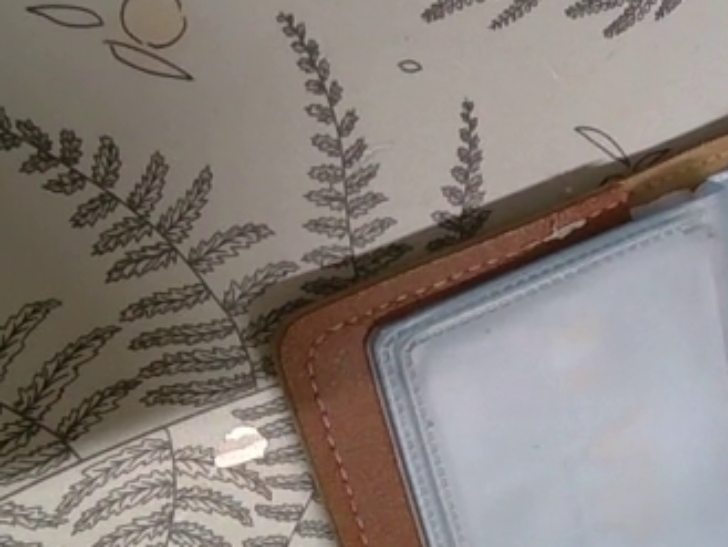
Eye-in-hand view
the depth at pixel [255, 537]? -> approx. 12.7 centimetres
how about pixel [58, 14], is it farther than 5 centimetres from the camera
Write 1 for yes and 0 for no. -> 1
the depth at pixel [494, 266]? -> approx. 12.3 centimetres
